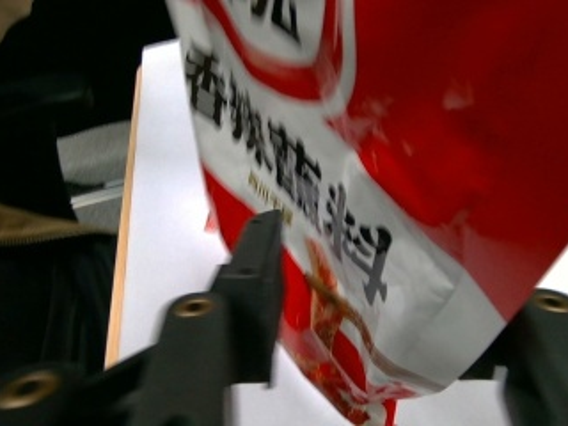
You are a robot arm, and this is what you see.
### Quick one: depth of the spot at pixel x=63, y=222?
40.1 centimetres or so.

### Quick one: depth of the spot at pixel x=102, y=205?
137.6 centimetres or so.

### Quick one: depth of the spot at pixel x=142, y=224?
28.5 centimetres or so.

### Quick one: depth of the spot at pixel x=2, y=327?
28.0 centimetres or so.

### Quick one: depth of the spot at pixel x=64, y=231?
38.5 centimetres or so.

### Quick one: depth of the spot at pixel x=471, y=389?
16.8 centimetres or so.

